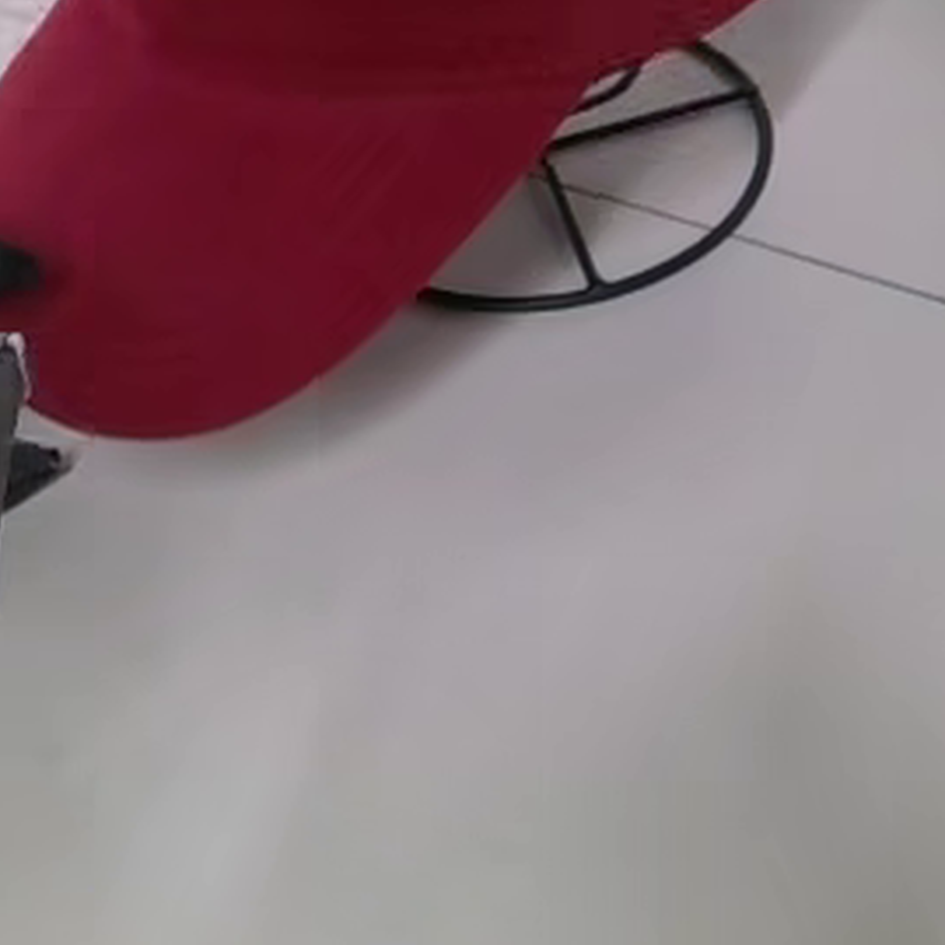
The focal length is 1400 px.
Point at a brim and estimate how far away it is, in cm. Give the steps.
Pixel: (222, 232)
Opposite edges: (31, 36), (398, 311)
Span in the image = sqrt((398 - 31)^2 + (311 - 36)^2) = 459 px
Actual span: about 10.5 cm
Distance = focal length * actual span / span in the image = 1400 * 10.5 / 459 = 32.0 cm
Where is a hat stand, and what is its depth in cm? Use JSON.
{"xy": [743, 92], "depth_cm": 39.4}
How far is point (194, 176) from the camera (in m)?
0.30
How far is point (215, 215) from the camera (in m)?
0.30
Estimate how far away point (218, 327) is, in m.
0.30
